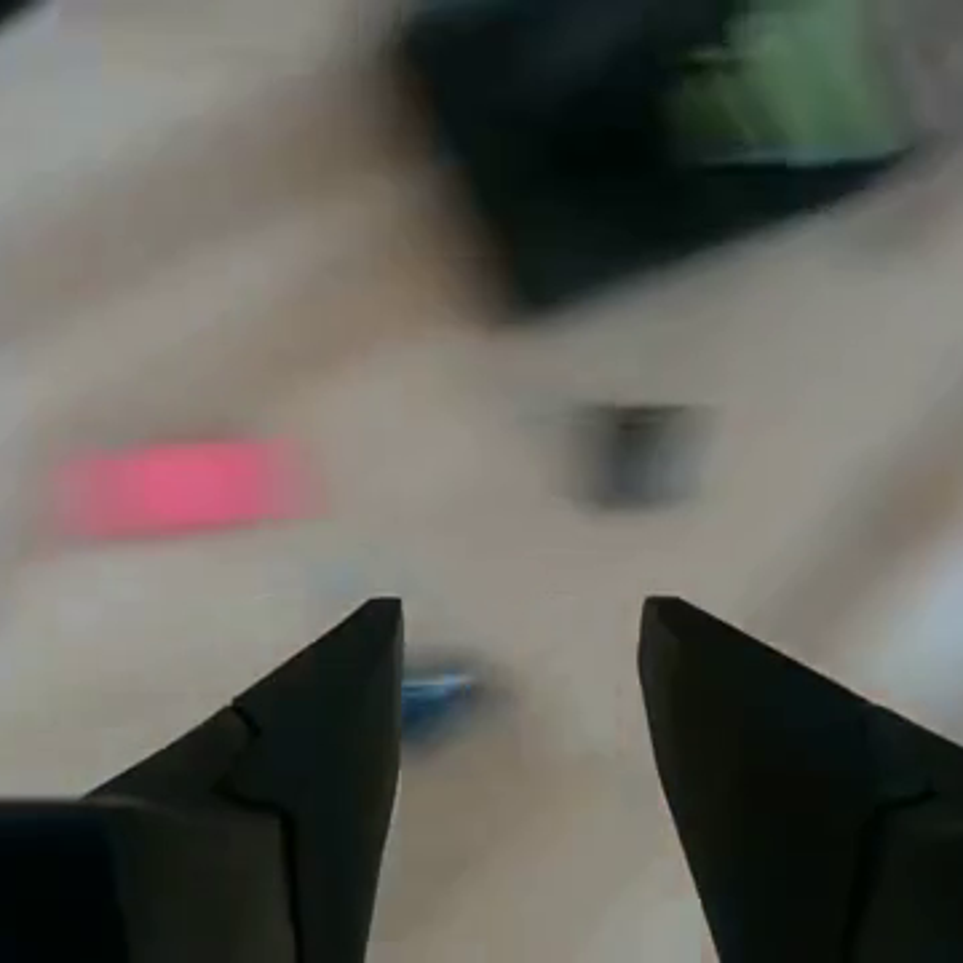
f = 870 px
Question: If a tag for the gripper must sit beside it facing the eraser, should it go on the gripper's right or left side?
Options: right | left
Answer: left

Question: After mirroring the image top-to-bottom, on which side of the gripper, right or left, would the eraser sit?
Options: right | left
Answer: left

